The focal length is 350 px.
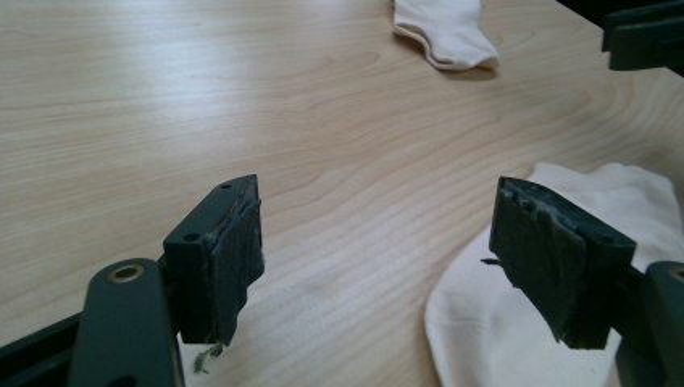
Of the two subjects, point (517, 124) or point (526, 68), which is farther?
point (526, 68)

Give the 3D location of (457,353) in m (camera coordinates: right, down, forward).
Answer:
(0.046, 0.063, 0.138)

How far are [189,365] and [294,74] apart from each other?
0.18 metres

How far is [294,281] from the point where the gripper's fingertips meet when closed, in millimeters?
53

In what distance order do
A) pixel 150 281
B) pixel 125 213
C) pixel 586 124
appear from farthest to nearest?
1. pixel 586 124
2. pixel 125 213
3. pixel 150 281

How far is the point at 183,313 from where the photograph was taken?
0.07 m

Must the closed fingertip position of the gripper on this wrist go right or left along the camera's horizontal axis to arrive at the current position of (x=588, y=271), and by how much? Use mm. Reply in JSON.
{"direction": "right", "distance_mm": 38}

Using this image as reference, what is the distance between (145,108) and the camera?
7.08 inches

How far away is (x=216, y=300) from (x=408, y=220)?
0.12 metres

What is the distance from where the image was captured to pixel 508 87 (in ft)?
0.95

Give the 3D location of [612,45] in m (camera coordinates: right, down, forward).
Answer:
(0.156, -0.086, 0.201)

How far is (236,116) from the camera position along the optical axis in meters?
0.19

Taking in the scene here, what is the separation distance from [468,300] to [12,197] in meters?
0.19

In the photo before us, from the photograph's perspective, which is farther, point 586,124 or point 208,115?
point 586,124

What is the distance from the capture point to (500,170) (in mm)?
218

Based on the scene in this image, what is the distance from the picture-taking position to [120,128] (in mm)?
168

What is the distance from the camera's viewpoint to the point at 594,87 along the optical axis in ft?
1.09

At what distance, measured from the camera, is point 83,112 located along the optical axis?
0.554ft

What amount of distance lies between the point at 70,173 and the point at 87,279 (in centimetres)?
5.2

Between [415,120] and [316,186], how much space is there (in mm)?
93

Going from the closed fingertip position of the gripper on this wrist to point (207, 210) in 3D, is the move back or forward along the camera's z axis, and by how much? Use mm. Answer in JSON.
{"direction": "back", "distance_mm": 33}

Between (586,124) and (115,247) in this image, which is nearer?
(115,247)

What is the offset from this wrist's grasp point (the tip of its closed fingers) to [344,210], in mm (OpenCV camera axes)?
(-9, 6, 58)

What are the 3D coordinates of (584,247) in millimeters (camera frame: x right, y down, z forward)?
(47, 10, 68)

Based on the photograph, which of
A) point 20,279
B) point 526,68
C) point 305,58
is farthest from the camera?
point 526,68

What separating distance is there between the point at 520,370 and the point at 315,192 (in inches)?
4.55

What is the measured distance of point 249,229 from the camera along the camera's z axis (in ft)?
0.29
